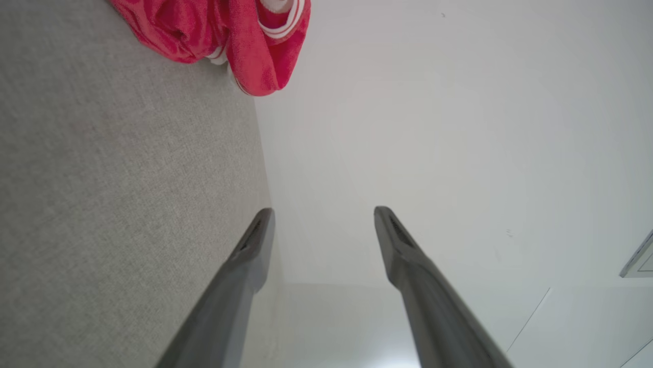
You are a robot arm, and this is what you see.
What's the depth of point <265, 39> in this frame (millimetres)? It's 187 mm away.
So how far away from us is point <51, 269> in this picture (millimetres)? It's about 113 mm away.
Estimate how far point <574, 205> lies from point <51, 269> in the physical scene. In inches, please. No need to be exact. Approximately 29 in.
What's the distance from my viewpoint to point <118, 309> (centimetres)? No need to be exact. Around 15 cm.
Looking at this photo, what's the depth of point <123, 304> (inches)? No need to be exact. 6 in or so.
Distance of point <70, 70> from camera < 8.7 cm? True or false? false
